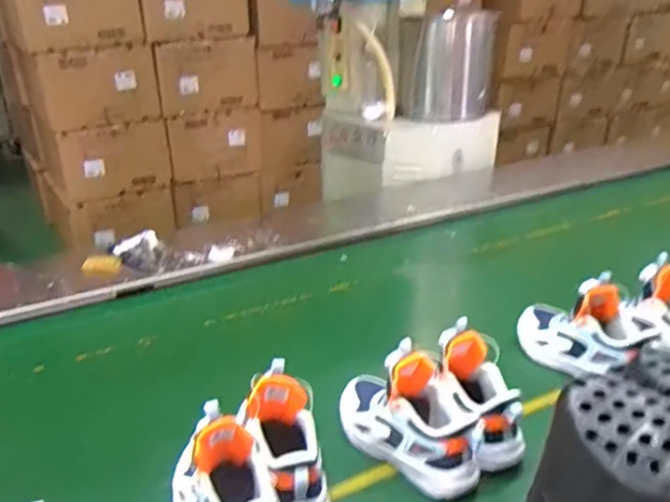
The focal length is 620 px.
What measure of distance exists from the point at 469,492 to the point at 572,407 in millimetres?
284

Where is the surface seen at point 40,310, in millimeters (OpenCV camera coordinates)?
(-514, 104, 1052)

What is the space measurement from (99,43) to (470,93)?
168.4 cm

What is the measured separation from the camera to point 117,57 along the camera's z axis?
2726 millimetres

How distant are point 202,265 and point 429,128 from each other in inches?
32.07

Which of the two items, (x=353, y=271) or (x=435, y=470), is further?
(x=353, y=271)

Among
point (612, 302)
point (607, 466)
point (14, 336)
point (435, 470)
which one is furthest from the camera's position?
point (14, 336)

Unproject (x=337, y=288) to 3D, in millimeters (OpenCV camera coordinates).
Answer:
(4, 74, 1177)

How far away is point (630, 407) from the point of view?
0.438 meters

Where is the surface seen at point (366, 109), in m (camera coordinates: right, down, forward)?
(0.090, -0.409, 1.876)

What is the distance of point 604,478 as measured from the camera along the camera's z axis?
434mm

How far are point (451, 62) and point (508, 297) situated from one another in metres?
0.660

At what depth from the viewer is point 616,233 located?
1.542m

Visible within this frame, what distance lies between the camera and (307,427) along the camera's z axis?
2.206 feet

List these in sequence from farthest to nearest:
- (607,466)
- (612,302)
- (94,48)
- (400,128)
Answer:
(94,48), (400,128), (612,302), (607,466)

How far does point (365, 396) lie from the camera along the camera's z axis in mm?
783

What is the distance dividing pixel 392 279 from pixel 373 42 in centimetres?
82.5

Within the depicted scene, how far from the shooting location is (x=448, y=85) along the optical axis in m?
1.772

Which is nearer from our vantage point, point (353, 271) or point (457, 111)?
point (353, 271)

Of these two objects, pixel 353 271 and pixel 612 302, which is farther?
pixel 353 271

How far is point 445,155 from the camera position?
1.806 metres

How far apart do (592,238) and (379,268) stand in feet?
1.928

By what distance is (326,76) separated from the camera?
6.481ft
